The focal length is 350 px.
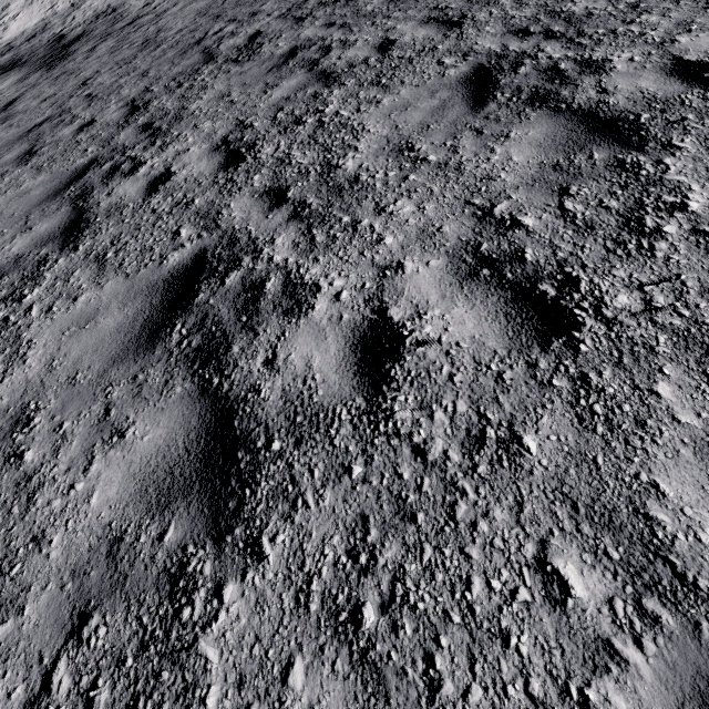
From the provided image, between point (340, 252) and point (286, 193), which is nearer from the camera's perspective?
point (340, 252)

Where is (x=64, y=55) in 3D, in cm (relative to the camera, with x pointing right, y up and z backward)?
(-997, 1027, -1220)

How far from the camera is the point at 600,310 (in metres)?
2.12

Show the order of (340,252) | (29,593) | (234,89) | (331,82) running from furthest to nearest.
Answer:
1. (234,89)
2. (331,82)
3. (340,252)
4. (29,593)

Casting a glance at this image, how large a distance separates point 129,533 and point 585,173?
406 cm

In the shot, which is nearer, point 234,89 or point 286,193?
point 286,193

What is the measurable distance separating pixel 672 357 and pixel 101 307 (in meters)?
4.27

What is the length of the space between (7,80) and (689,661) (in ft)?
65.5

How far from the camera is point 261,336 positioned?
260 cm

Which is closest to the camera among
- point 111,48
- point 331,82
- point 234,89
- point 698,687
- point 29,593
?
point 698,687

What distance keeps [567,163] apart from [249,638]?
390 cm

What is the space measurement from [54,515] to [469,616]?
238 cm

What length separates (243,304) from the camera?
2.85 metres

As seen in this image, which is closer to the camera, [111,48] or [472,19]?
[472,19]

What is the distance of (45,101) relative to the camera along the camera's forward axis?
8.93 meters

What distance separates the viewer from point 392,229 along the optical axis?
9.76ft

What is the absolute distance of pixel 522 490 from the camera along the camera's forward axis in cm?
167

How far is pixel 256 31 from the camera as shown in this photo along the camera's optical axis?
799 cm

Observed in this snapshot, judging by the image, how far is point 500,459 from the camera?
1771 mm

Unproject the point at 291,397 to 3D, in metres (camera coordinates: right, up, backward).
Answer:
(-0.40, -0.27, -2.24)

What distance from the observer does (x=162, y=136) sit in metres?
5.50

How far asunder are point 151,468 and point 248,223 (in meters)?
2.42

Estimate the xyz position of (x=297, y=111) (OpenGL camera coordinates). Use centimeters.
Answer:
(-78, 333, -486)
